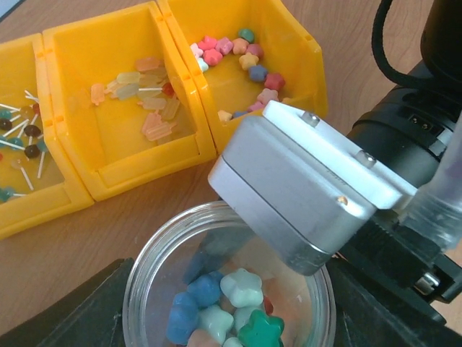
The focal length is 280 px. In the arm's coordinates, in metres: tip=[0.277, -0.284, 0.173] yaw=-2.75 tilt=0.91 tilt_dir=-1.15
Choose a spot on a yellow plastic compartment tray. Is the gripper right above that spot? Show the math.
Yellow plastic compartment tray: at (292, 52)
Where the gripper would land: (238, 303)
Gap right in the image ≈ 0.061 m
Gap up in the image ≈ 0.234 m
Image right, in the arm's axes = (cos(yaw), sin(yaw)) = (cos(-2.75), sin(-2.75)) = (-0.924, -0.382)
Image up, in the arm's axes = (-sin(yaw), cos(yaw)) = (0.382, -0.924)
Move = gap right * image right + gap up * image up = 0.061 * (-0.924, -0.382) + 0.234 * (0.382, -0.924) = (0.033, -0.240) m
Goal = tip + move = (0.277, -0.284) + (0.033, -0.240) = (0.310, -0.524) m
Length of the move = sqrt(0.033^2 + (-0.240)^2) = 0.242 m
Lined up (within 0.02 m)? 0.242 >= 0.02, so no
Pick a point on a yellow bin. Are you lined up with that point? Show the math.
Yellow bin: at (138, 29)
Where the gripper would land: (238, 303)
Gap right in the image ≈ -0.106 m
Gap up in the image ≈ 0.273 m
Image right, in the arm's axes = (cos(yaw), sin(yaw)) = (cos(-2.75), sin(-2.75)) = (-0.924, -0.382)
Image up, in the arm's axes = (-sin(yaw), cos(yaw)) = (0.382, -0.924)
Move = gap right * image right + gap up * image up = -0.106 * (-0.924, -0.382) + 0.273 * (0.382, -0.924) = (0.202, -0.212) m
Goal = tip + move = (0.277, -0.284) + (0.202, -0.212) = (0.479, -0.496) m
Length of the move = sqrt(0.202^2 + (-0.212)^2) = 0.293 m
Lined up (within 0.02 m)? 0.293 >= 0.02, so no
